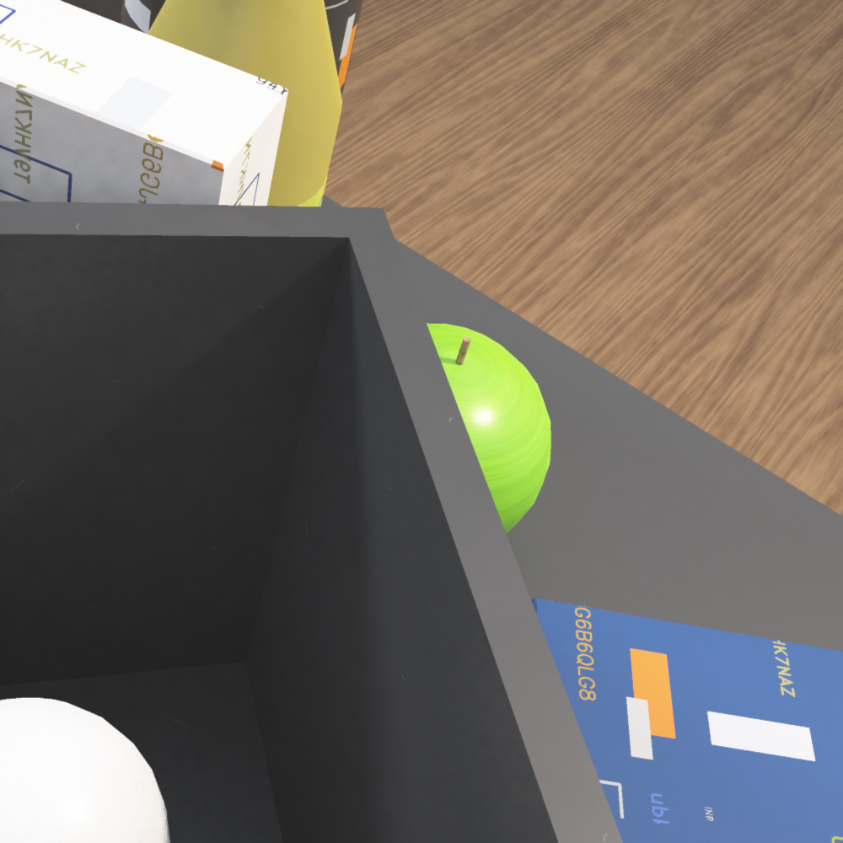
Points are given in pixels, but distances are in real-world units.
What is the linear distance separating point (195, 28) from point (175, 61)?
0.045 metres

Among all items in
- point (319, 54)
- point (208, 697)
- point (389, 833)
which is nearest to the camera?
point (389, 833)

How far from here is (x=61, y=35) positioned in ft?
1.024

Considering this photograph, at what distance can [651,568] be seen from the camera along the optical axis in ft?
1.589

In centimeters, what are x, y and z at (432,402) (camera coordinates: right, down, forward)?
(0.2, -0.4, 26.9)

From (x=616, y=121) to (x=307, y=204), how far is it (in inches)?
87.24

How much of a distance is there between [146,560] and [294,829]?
0.082 meters

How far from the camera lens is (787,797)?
13.91 inches

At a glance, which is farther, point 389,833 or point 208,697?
point 208,697

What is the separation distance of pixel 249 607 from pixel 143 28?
18.2 centimetres

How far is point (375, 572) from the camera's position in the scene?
0.290m

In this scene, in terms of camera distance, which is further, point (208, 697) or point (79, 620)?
point (208, 697)

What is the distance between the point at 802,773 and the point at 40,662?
0.212m

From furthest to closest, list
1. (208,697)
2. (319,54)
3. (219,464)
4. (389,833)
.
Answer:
(208,697) → (319,54) → (219,464) → (389,833)

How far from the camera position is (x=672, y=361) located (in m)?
2.077

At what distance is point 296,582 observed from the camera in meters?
0.354

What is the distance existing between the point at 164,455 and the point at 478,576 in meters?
0.122

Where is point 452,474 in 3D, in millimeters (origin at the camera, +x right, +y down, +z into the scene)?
(6, 10, 257)

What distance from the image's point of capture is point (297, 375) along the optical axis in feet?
1.075

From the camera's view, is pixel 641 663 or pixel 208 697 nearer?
pixel 641 663

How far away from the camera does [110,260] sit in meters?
0.286

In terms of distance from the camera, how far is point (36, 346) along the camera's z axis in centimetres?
29.9

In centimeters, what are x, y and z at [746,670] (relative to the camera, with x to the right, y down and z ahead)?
(9.0, 6.9, 37.9)
